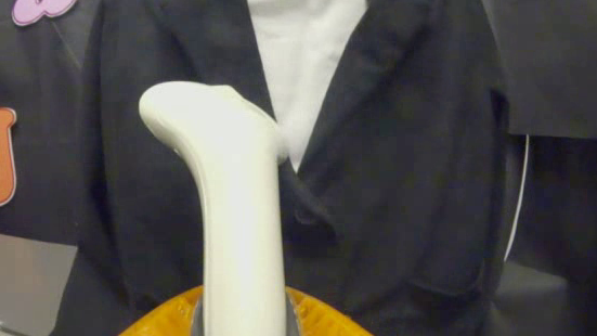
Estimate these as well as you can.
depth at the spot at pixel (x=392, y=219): 26.4 cm
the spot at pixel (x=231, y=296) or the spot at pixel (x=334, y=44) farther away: the spot at pixel (x=334, y=44)
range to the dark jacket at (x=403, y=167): 26.5 cm
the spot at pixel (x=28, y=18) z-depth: 58.0 cm
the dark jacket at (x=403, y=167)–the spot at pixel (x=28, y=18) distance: 89.4 cm
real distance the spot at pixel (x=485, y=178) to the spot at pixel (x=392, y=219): 10.0 cm
